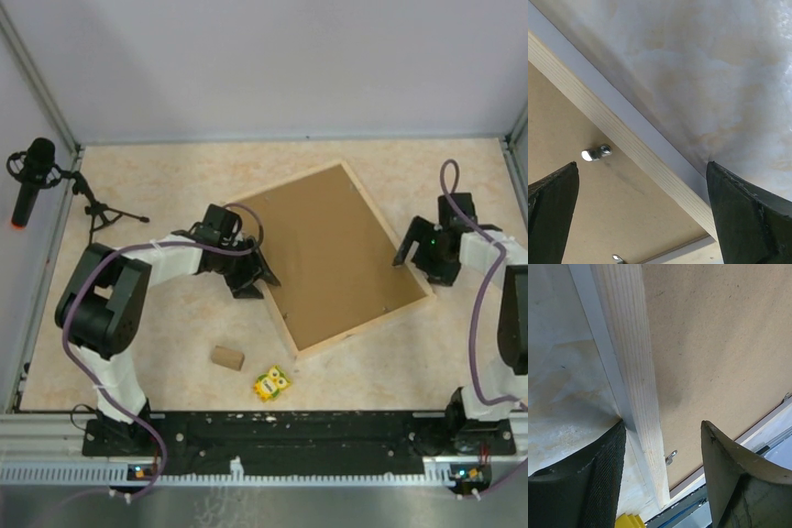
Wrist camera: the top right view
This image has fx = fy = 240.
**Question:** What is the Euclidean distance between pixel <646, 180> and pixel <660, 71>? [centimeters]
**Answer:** 7.7 cm

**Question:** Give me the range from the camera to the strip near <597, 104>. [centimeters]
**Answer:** 13.0 cm

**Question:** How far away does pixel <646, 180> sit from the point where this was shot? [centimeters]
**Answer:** 16.8 cm

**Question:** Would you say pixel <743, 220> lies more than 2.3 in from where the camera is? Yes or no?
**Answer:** Yes

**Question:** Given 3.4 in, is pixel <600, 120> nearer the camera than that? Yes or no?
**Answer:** No

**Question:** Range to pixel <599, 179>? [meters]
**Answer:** 0.177 m

